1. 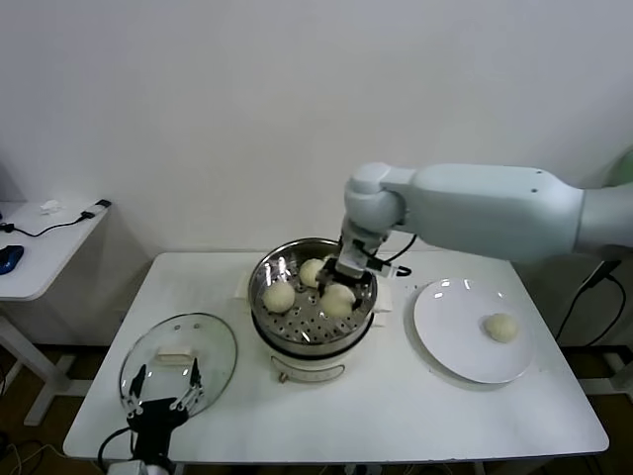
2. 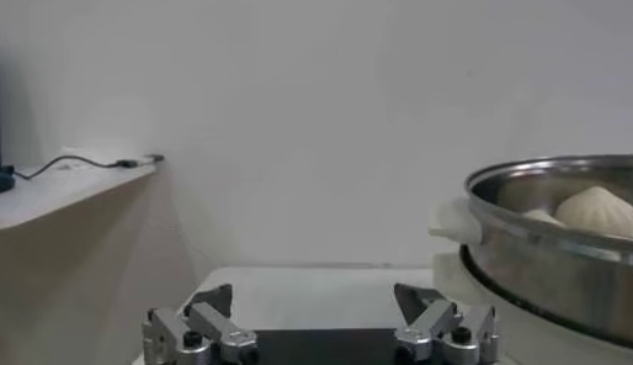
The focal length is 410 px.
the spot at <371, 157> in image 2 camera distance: 0.70 metres.
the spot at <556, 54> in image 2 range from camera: 0.62 metres.
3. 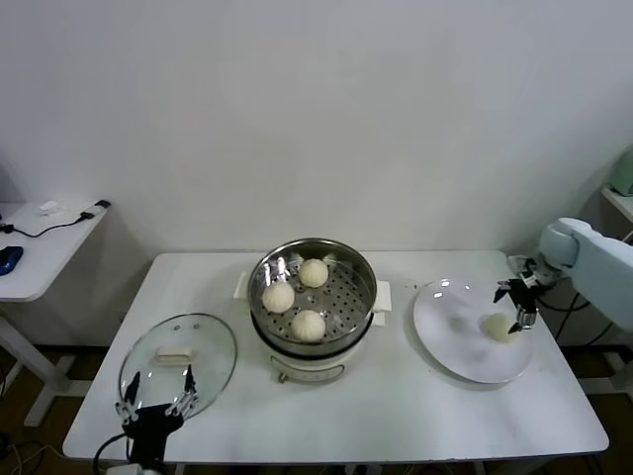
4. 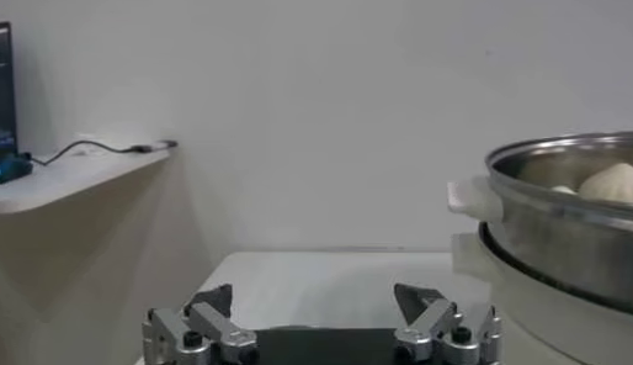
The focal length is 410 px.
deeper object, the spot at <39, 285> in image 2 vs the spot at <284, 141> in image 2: The spot at <39, 285> in image 2.
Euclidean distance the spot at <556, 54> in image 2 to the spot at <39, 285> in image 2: 1.11 metres.
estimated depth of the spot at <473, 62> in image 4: 0.64 metres.
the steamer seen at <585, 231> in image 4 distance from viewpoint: 0.27 metres.
